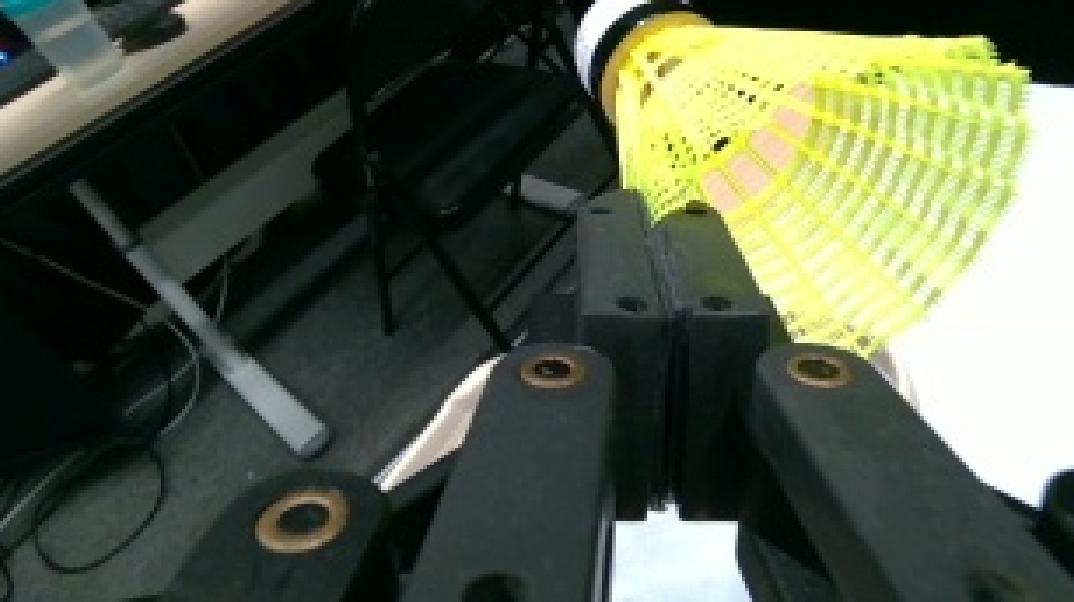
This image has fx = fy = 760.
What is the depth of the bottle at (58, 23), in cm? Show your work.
Real size ≈ 8.2 cm
Edge pixels: (35, 44), (82, 2)
Size in pixels = √((82 − 35)² + (44 − 2)²) = 63 px
Depth = focal length × real size / size in pixels = 760 × 8.2 / 63 = 98.9 cm
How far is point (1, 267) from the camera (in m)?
1.49
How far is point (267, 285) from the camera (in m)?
1.94
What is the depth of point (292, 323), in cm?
178.1
